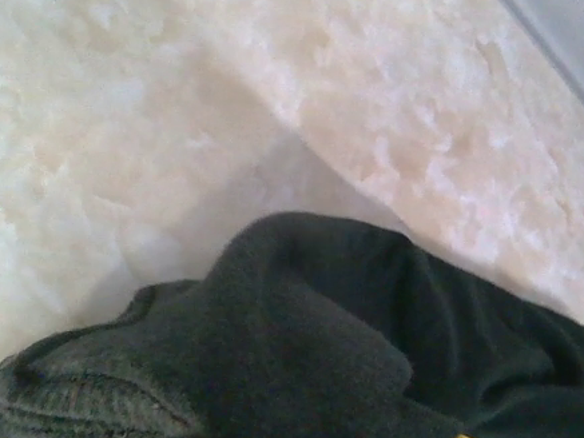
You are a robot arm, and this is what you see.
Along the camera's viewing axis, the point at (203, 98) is 0.337 m out.
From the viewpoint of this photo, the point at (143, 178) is 0.313 m away.
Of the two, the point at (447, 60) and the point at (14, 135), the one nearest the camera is the point at (14, 135).
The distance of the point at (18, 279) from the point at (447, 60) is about 0.350 m.
